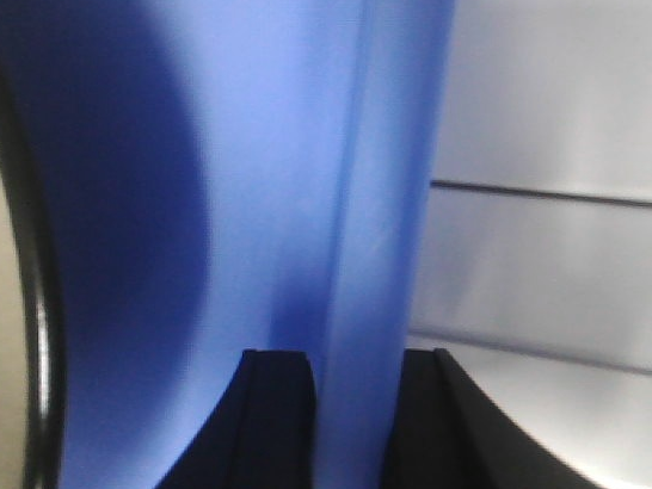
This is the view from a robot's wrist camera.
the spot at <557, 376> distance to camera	13 centimetres
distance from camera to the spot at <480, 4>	13 centimetres
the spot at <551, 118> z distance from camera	13 centimetres
